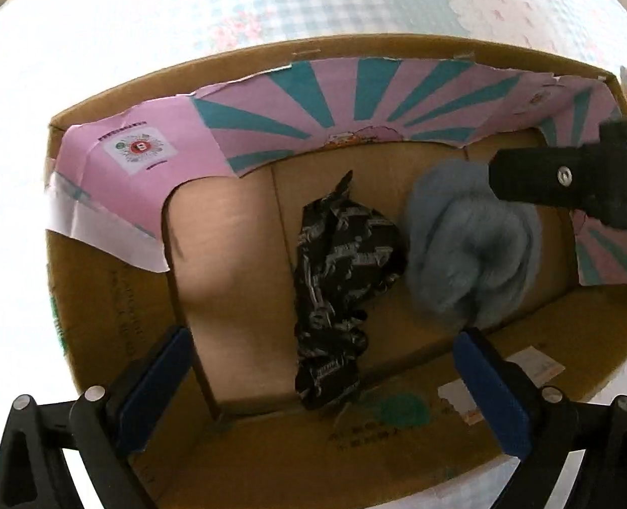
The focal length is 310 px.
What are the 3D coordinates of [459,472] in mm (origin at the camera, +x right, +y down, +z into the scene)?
(56, 86, 89)

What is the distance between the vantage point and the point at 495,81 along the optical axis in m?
0.121

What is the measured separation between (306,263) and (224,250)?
52mm

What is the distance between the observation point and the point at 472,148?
0.191m

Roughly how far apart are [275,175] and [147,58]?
17.4 cm

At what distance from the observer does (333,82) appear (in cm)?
11.6

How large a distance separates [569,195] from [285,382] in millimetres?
179

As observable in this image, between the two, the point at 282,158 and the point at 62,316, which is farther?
the point at 282,158

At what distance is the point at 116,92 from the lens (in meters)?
0.092

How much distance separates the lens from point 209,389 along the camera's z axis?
182mm

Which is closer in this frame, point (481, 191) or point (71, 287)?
point (71, 287)

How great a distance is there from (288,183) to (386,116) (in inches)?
2.78

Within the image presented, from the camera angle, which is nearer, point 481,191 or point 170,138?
point 170,138

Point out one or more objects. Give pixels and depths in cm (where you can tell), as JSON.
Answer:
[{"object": "open cardboard box", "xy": [234, 466]}, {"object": "black patterned scrunchie", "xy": [340, 275], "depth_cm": 16.5}, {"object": "grey fluffy scrunchie", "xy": [471, 255]}]

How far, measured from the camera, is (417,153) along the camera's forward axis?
0.622 feet

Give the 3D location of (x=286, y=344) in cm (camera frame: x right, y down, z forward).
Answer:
(-1.7, 5.5, 18.3)

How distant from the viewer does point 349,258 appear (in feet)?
0.540

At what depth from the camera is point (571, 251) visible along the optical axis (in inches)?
7.46
